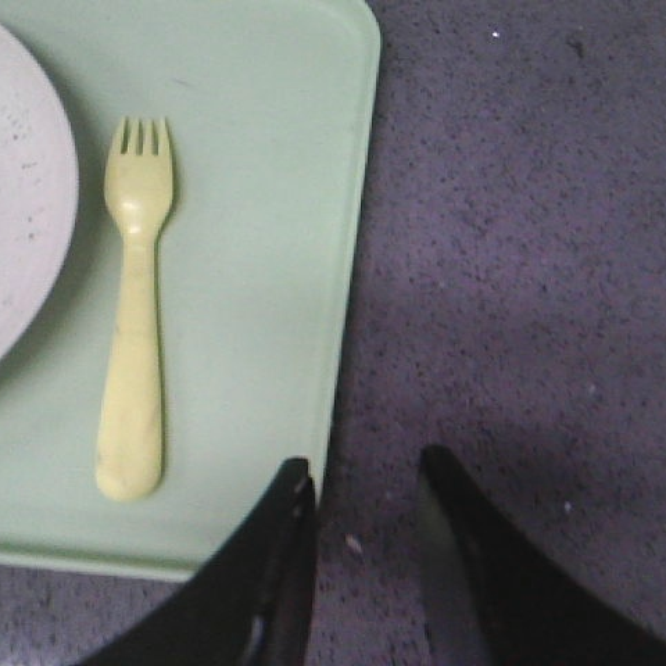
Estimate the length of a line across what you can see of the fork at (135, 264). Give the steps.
True size ≈ 15.3 cm
Edge pixels: (129, 499), (140, 121)
Apparent size = √((140 − 129)² + (499 − 121)²) = 378 px
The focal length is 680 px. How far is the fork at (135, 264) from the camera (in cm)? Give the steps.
Depth = focal length × true size ÷ apparent size = 680 × 15.3 ÷ 378 = 27.5 cm
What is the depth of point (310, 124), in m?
0.300
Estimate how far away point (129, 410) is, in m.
0.249
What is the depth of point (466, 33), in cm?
33.0
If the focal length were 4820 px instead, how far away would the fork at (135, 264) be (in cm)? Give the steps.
Depth = focal length × true size ÷ apparent size = 4820 × 15.3 ÷ 378 = 195.1 cm
